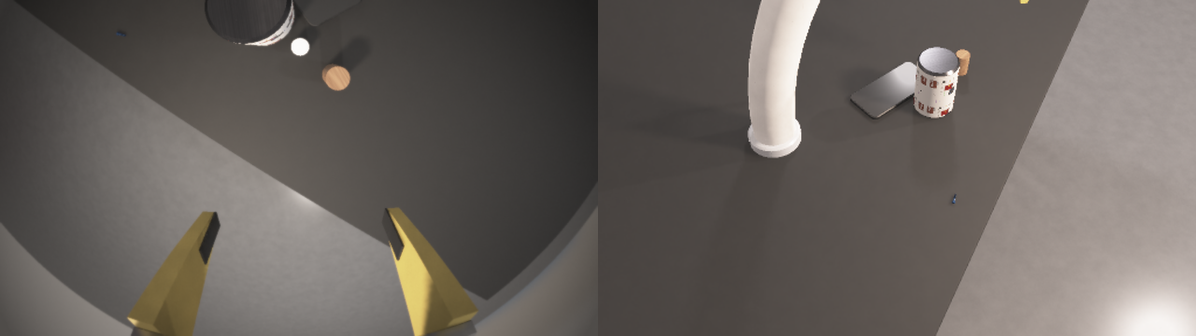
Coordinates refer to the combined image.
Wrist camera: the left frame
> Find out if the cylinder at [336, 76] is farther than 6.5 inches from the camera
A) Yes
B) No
A)
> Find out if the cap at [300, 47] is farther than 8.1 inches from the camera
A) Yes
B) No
A)
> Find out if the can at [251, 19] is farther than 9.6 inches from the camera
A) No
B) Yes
A)
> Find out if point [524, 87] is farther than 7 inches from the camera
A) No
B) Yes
B)
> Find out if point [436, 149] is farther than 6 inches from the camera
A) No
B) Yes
B)
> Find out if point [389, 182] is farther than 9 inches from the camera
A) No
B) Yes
B)
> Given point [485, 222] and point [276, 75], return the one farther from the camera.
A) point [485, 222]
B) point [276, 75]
A)
